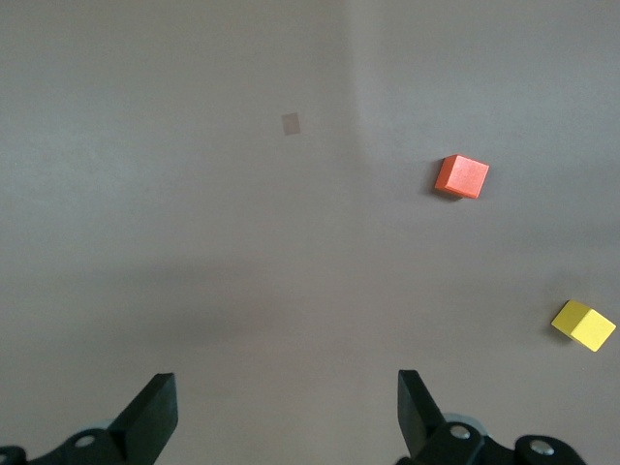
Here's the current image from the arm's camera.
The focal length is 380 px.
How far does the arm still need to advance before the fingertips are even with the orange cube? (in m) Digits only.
0.364
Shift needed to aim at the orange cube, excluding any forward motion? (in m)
0.215 right, then 0.116 up
